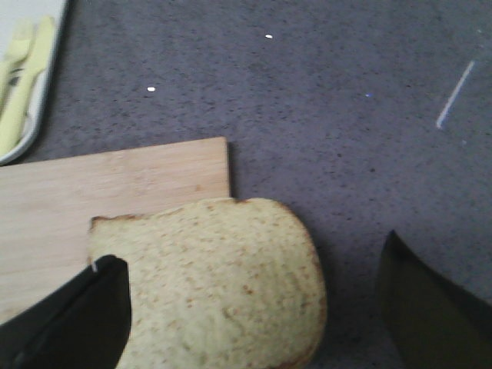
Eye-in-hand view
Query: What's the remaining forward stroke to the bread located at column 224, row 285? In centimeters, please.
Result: 10 centimeters
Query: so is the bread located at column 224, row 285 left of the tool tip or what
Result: yes
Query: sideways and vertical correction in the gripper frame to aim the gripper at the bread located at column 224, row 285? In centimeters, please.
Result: left: 2 centimeters, down: 7 centimeters
